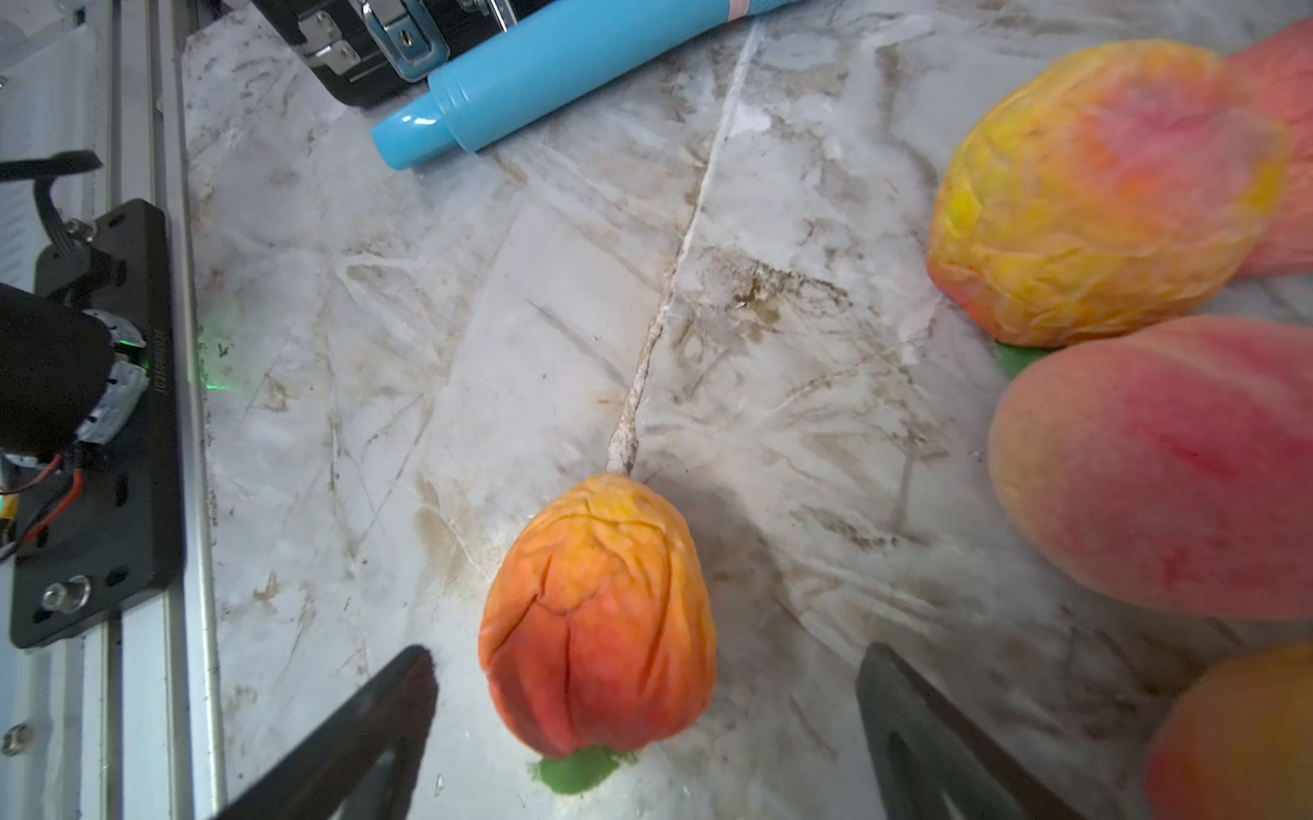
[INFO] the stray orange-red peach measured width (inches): 2
